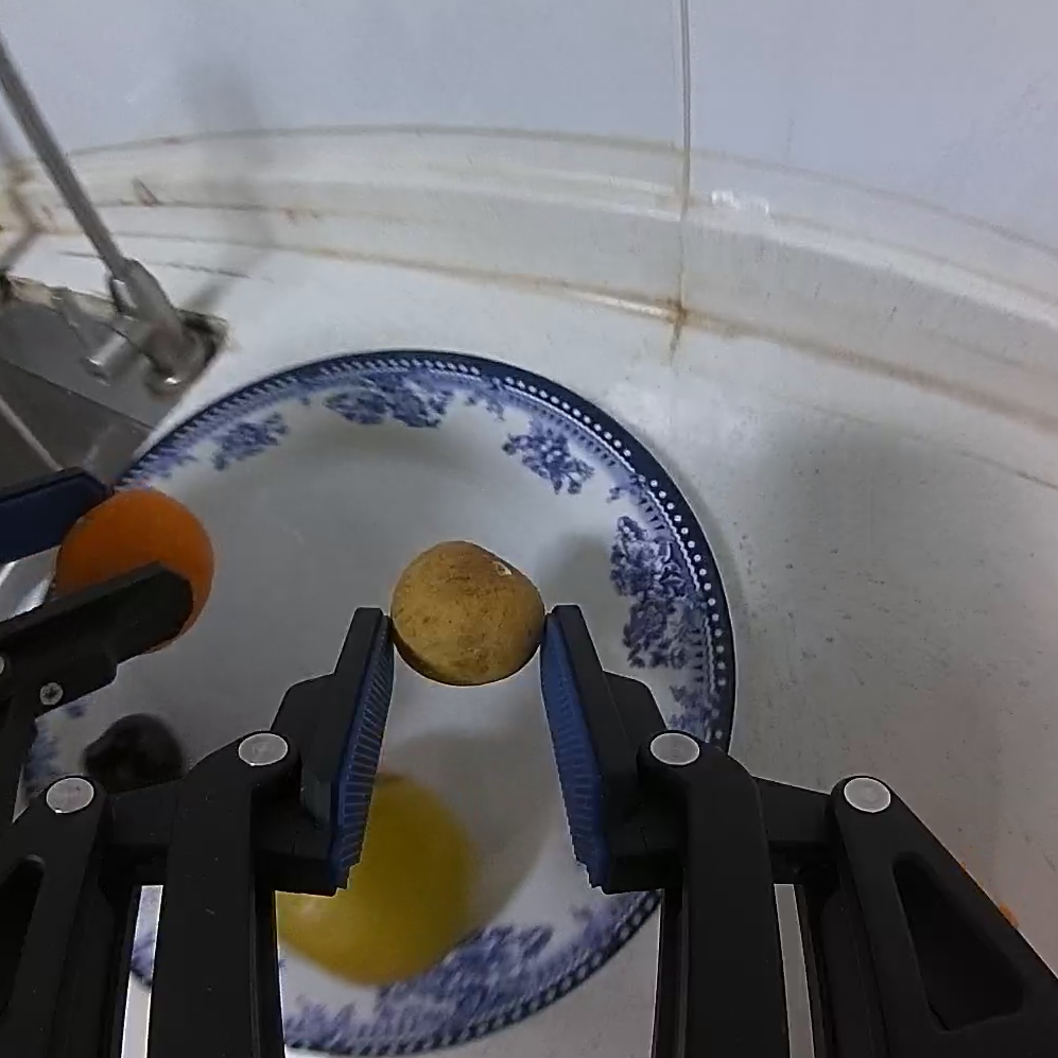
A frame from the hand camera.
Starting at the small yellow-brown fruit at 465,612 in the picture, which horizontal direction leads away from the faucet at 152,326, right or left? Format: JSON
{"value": "right"}

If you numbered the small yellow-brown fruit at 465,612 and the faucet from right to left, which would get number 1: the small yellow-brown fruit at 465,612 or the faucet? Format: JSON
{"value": "the small yellow-brown fruit"}

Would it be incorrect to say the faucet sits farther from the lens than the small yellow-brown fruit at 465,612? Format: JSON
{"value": "no"}

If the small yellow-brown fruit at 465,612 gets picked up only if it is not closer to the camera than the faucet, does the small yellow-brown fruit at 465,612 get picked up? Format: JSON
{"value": "no"}

